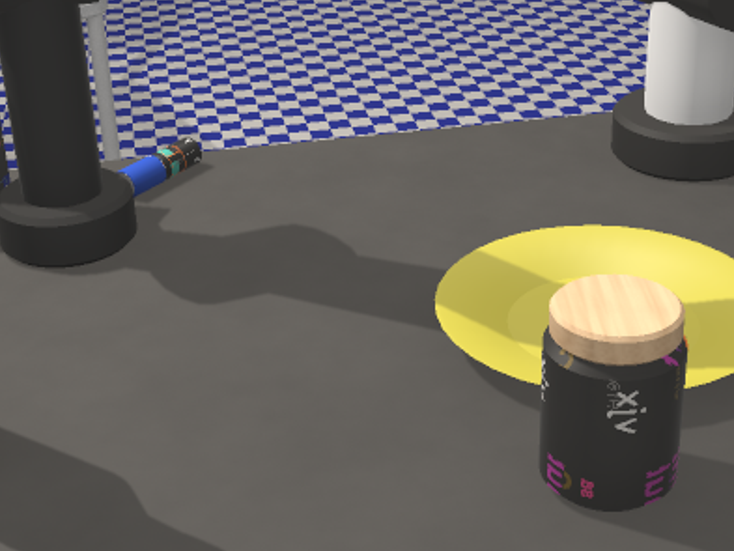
Query: camera to the point at (550, 469) longer than camera to the point at (654, 83)? Answer yes or no.
Result: no
Query: camera to the battery at (161, 165) longer than camera to the plate at (535, 264)? Answer yes or no.
Result: yes
Query: camera to the point at (731, 204) longer than camera to the point at (318, 406)? Answer yes or no.
Result: yes
